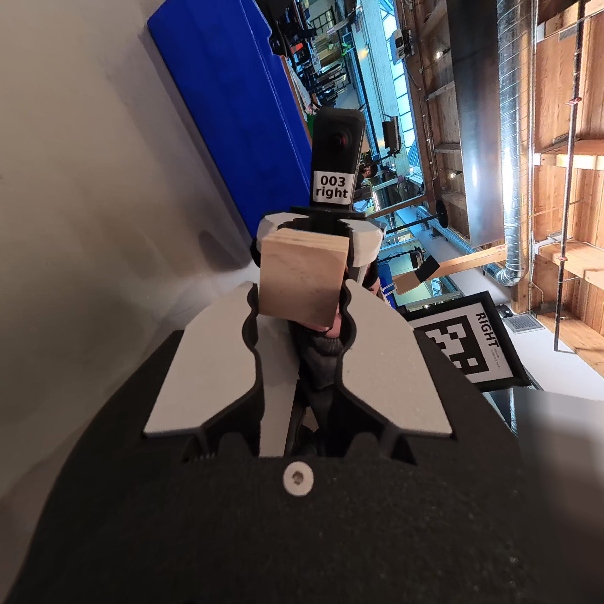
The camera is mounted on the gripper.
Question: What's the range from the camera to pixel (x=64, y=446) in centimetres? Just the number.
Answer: 11.8

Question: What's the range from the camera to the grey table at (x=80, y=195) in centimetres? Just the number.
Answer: 15.7

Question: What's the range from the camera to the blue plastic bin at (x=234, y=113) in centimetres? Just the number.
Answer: 29.1

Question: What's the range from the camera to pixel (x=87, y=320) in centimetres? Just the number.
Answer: 14.2

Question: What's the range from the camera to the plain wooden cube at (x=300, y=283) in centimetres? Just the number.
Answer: 11.8

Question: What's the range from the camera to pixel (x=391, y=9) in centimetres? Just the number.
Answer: 473.4

